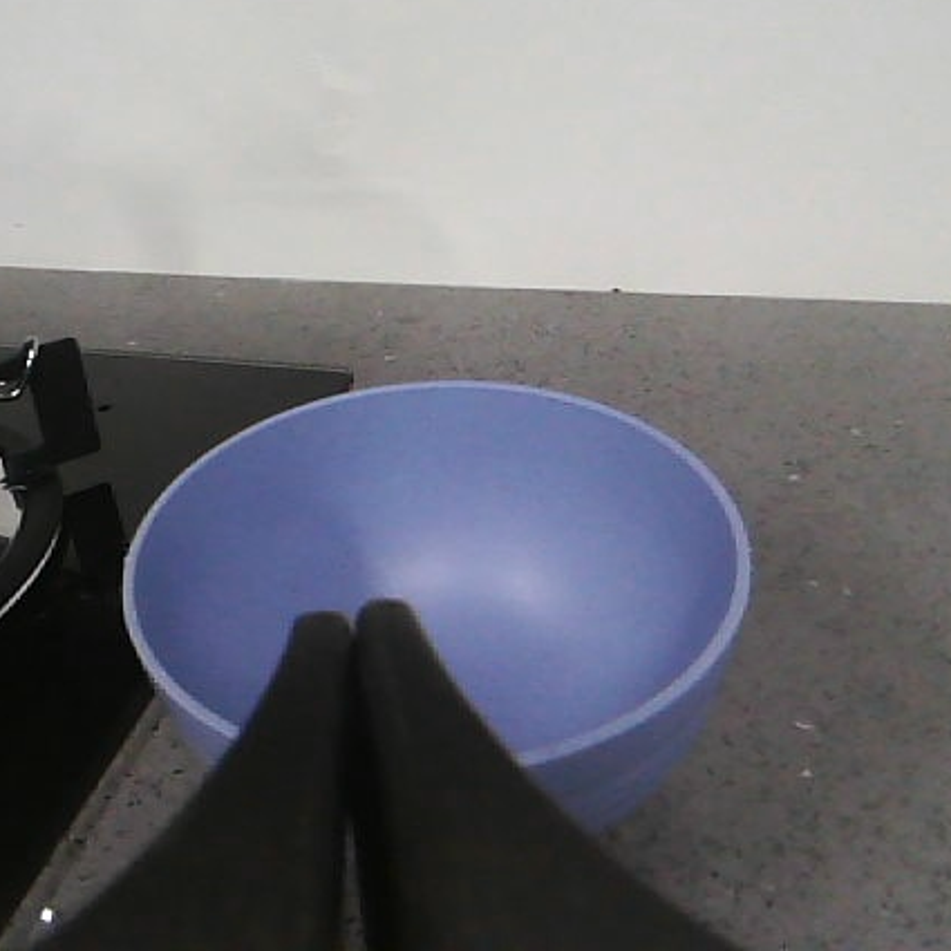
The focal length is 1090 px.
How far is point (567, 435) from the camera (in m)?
0.31
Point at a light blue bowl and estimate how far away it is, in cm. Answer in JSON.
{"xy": [565, 549], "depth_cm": 31.3}
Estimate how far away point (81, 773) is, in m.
0.30
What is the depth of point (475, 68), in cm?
50.7
